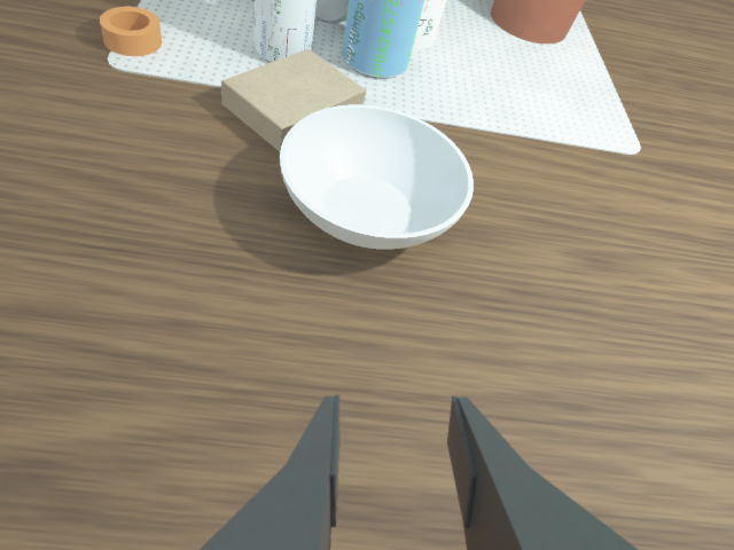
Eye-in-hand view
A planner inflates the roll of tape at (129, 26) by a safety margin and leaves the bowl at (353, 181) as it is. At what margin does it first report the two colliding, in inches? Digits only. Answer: 7.2
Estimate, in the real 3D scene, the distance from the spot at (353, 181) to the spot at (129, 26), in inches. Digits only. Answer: 10.4
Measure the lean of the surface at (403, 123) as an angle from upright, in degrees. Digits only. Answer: 14
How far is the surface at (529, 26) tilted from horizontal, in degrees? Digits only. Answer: 87
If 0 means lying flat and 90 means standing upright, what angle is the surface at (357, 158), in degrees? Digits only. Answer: 41
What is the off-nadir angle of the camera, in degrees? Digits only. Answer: 39
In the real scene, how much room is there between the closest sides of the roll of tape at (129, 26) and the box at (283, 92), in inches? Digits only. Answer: 3.6
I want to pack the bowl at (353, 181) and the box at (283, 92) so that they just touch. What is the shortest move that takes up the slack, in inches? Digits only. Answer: 0.8
